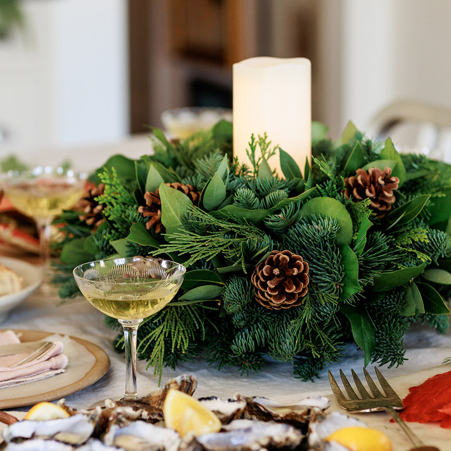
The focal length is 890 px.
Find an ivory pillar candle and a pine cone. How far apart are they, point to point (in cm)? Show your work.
Ivory pillar candle: at (273, 106), depth ≈ 89.4 cm
Pine cone: at (157, 205), depth ≈ 86.6 cm
Difference across the image ≈ 15.2 cm
Depth difference = 89.4 − 86.6 = 2.8 cm
Straight-line distance = √(difference across the image² + depth difference²) = √(15.2² + 2.8²) = 15.5 cm
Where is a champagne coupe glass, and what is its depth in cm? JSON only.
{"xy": [129, 297], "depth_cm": 75.0}
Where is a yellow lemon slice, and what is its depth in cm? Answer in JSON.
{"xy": [188, 414], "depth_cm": 66.4}
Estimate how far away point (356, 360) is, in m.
0.88
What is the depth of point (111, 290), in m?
0.77
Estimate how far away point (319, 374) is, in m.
0.85
